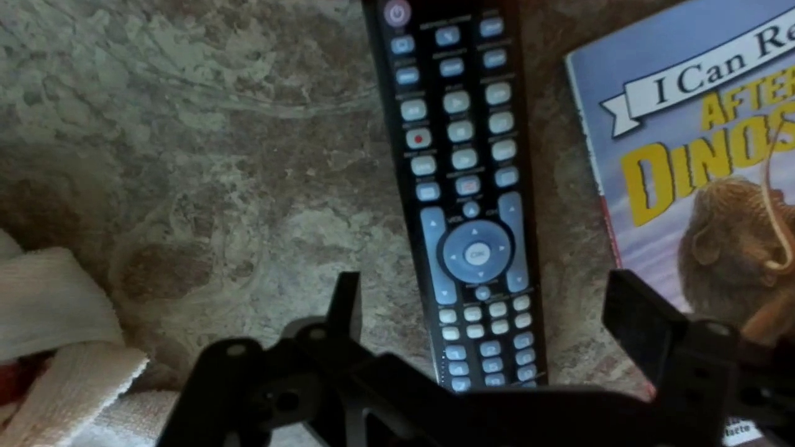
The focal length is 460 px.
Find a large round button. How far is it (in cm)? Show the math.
Position in the image: (476, 250)
Edge pixels: (446, 267), (508, 236)
Size in the image = √((508 - 446)² + (267 - 236)²) = 69 px
Real size ≈ 2.5 cm
Distance = focal length × real size / size in the image = 460 × 2.5 / 69 = 16.7 cm
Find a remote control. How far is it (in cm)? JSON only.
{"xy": [445, 42], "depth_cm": 13.8}
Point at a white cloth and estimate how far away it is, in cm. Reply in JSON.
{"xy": [56, 309], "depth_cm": 16.5}
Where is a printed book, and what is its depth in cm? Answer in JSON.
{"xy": [683, 81], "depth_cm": 16.8}
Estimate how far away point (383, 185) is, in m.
0.183
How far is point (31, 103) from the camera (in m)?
0.166
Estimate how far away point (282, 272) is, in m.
0.196
